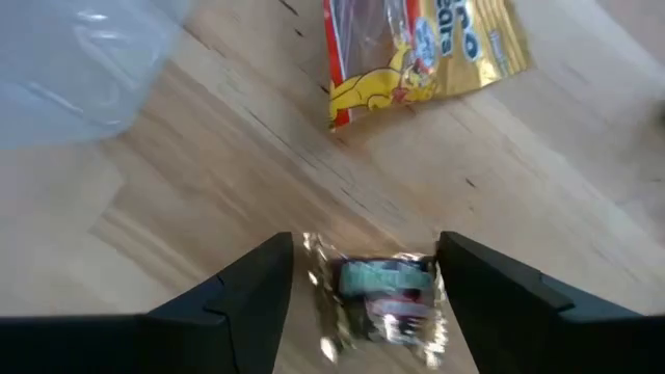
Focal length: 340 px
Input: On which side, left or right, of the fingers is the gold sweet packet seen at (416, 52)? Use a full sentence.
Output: With the gripper as reference, the gold sweet packet seen at (416, 52) sits to the right.
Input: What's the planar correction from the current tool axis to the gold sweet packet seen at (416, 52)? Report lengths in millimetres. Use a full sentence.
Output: The in-plane displacement from the gripper axis to the gold sweet packet seen at (416, 52) amounts to 13 mm to the right and 58 mm up.
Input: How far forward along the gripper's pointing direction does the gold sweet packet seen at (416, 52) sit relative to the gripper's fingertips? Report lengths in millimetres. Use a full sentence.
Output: The along-axis distance from the fingertips to the gold sweet packet seen at (416, 52) works out to 14 mm.
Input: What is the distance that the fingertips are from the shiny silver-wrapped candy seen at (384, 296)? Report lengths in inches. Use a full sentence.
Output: The shiny silver-wrapped candy seen at (384, 296) lies roughly 0.7 in from the fingertips.
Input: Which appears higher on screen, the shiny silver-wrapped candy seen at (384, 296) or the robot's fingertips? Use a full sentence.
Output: In the shot, the robot's fingertips appear higher than the shiny silver-wrapped candy seen at (384, 296).
